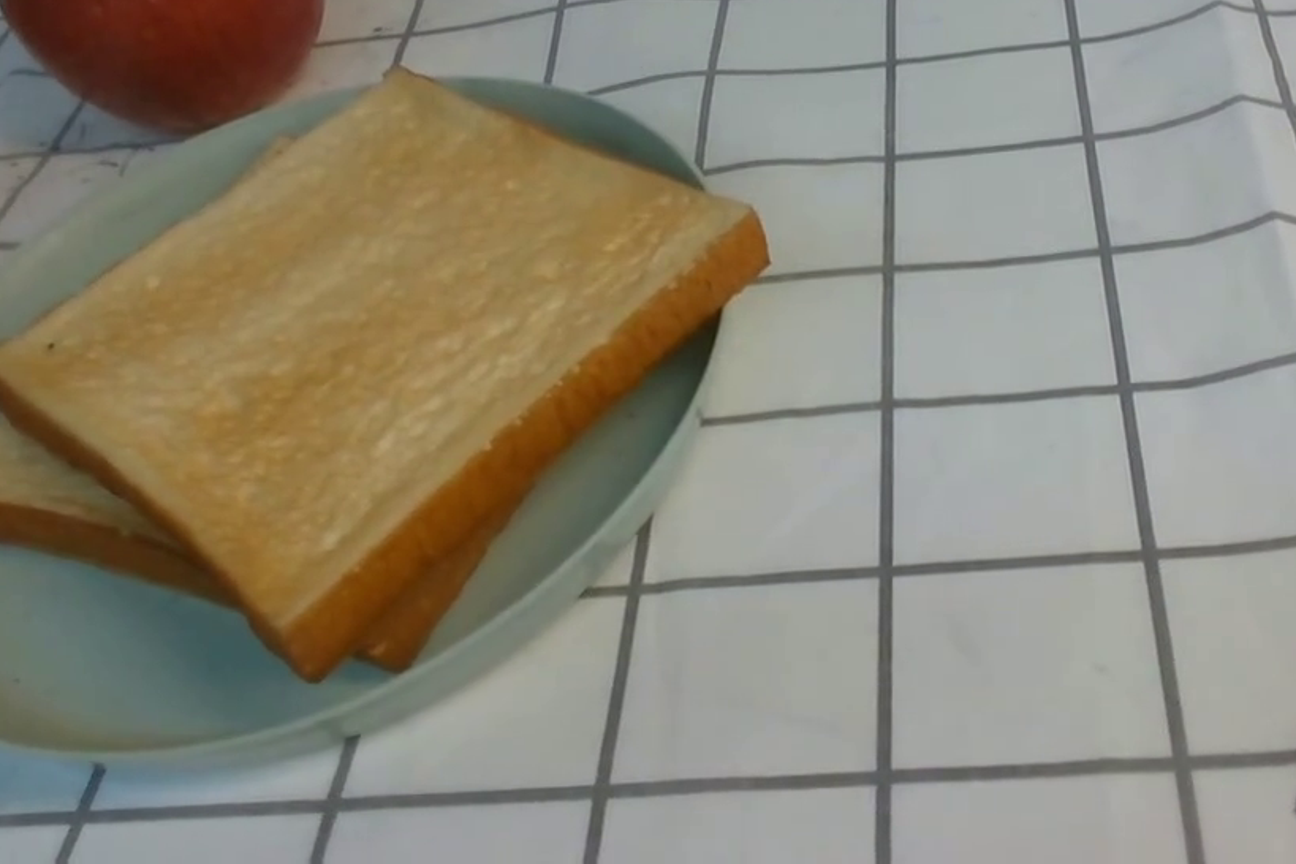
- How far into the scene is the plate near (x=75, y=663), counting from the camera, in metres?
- 0.271 meters
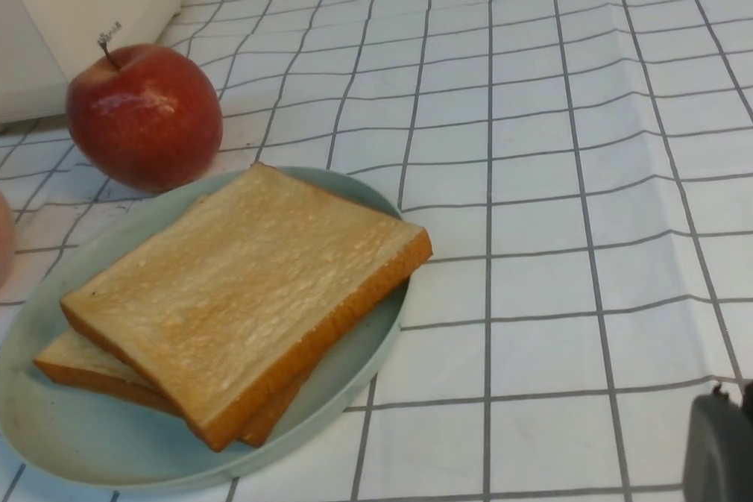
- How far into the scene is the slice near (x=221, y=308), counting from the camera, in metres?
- 0.267 meters
